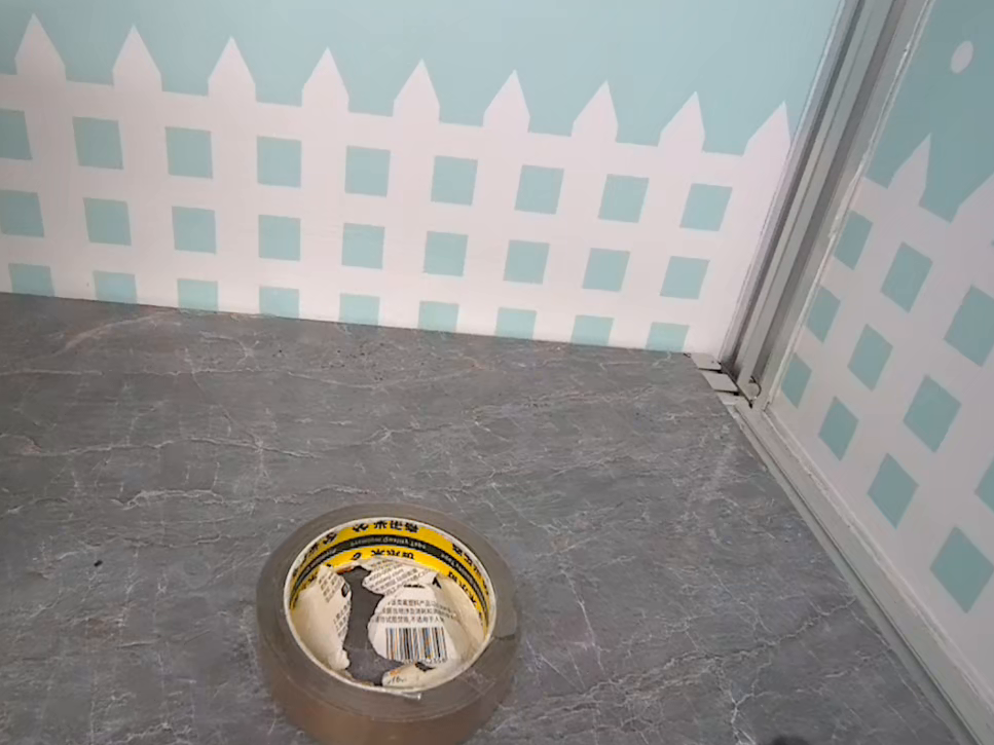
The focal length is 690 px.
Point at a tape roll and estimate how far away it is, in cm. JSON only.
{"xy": [391, 725], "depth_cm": 22.4}
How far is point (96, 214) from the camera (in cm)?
49.1
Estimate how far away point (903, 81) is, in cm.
41.6
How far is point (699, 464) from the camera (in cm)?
39.2
